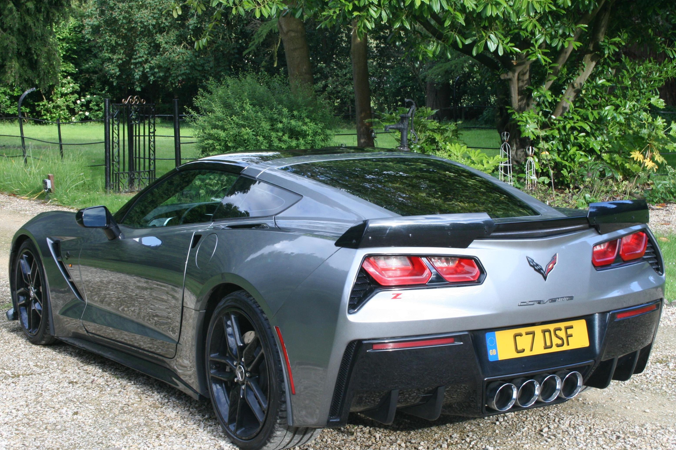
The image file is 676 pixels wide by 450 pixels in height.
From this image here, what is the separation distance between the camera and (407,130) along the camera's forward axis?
10.3 m

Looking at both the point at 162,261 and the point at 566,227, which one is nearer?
the point at 566,227

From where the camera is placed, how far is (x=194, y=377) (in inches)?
141

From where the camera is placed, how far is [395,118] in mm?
10802

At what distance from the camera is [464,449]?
332cm

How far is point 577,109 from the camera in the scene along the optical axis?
10.8m

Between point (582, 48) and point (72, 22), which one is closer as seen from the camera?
point (582, 48)

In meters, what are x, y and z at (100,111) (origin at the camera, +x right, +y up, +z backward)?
(-13.94, 6.69, -43.87)

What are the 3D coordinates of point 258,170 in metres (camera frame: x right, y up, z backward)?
(-0.39, 0.27, -3.70)

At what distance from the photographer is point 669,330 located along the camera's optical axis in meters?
5.18

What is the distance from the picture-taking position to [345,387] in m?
2.80

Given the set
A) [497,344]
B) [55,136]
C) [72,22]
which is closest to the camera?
[497,344]

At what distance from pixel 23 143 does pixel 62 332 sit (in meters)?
12.8

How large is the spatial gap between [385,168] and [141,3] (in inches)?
1575

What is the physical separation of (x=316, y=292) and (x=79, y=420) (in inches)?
65.0

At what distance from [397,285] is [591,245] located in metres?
0.92

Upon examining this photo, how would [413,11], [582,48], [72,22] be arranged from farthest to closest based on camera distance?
[72,22] > [582,48] > [413,11]

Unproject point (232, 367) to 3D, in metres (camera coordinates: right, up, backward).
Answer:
(-0.47, -0.64, -3.34)

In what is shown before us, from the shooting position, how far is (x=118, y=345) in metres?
4.20

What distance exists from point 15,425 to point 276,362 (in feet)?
5.04

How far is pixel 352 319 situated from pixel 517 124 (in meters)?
9.09

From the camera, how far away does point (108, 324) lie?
4251mm

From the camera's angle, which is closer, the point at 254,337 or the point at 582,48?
the point at 254,337
